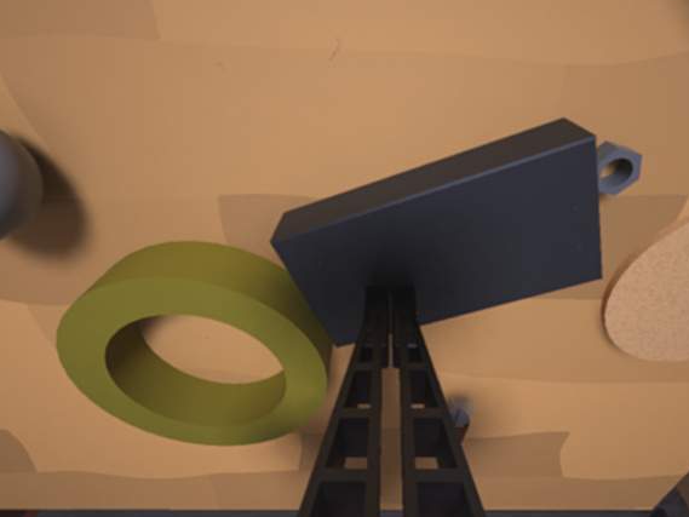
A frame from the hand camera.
[request] how much do we shift the wrist sideways to center the fingers on the nut
Use cm. Leave out the unit. Count right as positive.
[reply] 8.5
[request] What's the approach distance from the fingertips to the plug, in cm? Leave out the unit.
[reply] 1.1
[request] Tell me whether the jaws would still fall short of the nut once pushed 1 cm along their axis.
[reply] Yep
[request] Would you say the roll of tape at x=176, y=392 is left or right of the gripper?
[reply] left
[request] What distance separates the box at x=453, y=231 from the camera, in cm? Leave out the unit.
[reply] 12.0
[request] How far off are the gripper fingertips from the surface at x=70, y=207, in cm? Leave out the unit.
[reply] 12.9
